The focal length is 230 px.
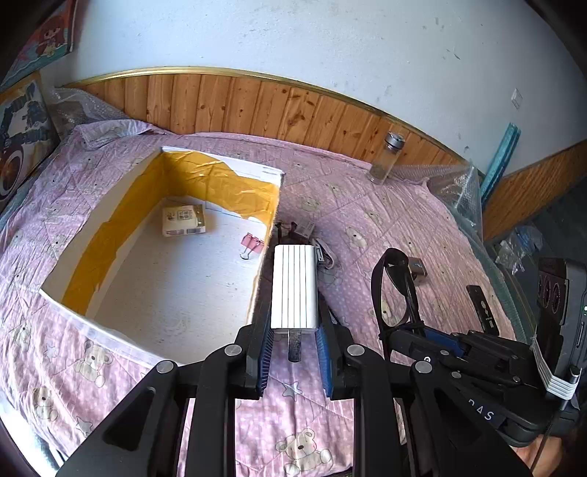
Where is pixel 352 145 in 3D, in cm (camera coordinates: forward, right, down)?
(72.3, 21.0, -36.5)

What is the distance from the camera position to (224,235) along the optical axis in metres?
0.38

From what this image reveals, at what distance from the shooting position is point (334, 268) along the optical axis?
403 millimetres

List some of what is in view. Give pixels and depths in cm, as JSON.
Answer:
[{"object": "open cardboard box", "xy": [110, 235], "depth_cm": 24.2}, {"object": "white ribbed power bank", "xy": [294, 286], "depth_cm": 10.2}]

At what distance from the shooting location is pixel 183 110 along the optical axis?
1.804ft

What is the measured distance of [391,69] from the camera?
0.51m

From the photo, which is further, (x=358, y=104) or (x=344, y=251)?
(x=358, y=104)

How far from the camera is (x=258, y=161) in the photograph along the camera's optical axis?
590 millimetres

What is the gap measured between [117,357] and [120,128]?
2.227 feet

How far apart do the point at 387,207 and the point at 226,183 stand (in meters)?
0.47

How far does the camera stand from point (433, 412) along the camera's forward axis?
0.138ft

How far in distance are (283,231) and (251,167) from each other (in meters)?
0.14

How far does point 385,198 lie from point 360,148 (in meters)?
0.22

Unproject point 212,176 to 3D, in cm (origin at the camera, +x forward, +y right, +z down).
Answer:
(35.8, -13.9, -12.5)

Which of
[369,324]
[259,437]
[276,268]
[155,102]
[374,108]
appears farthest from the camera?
[374,108]

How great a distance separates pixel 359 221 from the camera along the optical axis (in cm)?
52.7

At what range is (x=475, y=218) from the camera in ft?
2.71

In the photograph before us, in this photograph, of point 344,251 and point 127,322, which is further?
point 344,251
